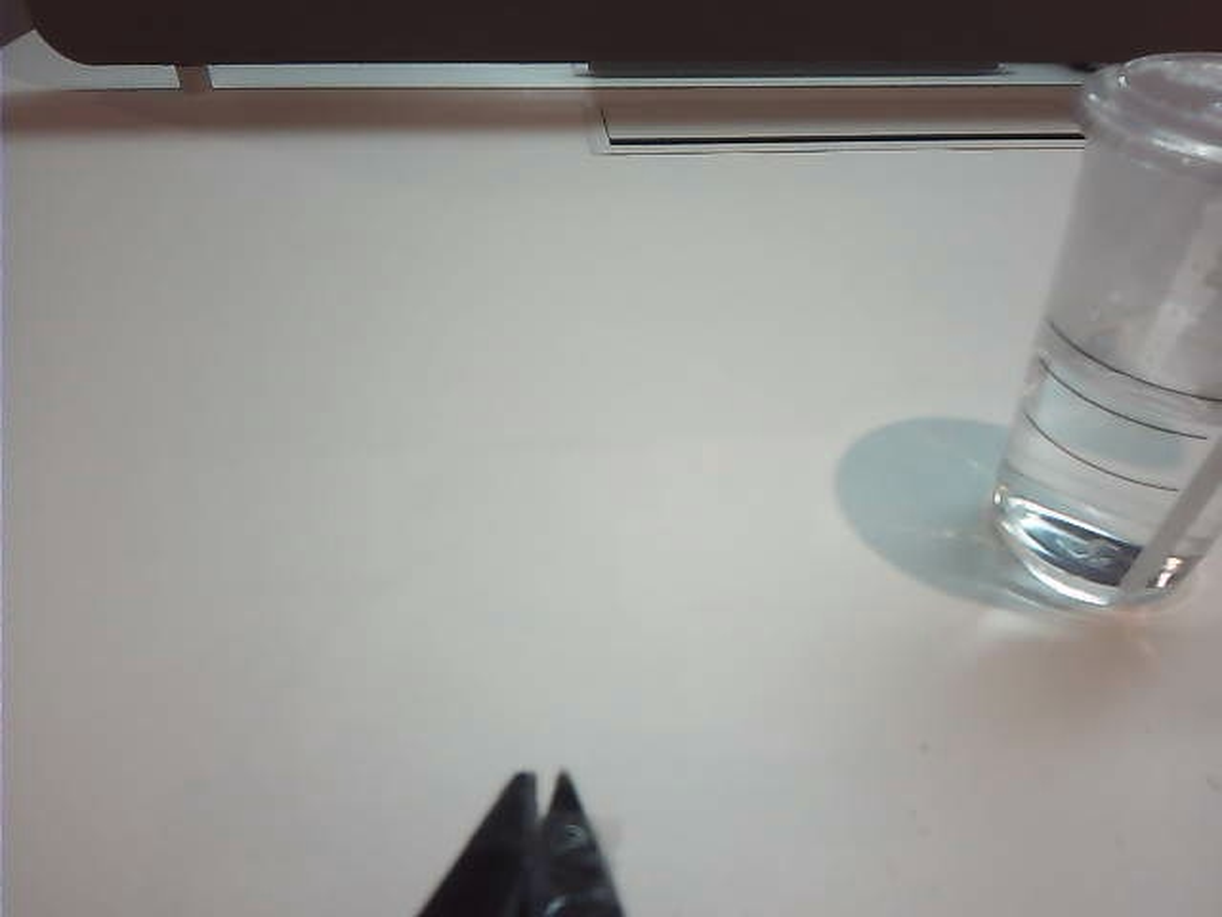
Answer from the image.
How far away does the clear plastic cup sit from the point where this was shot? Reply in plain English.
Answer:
I'd estimate 0.258 m.
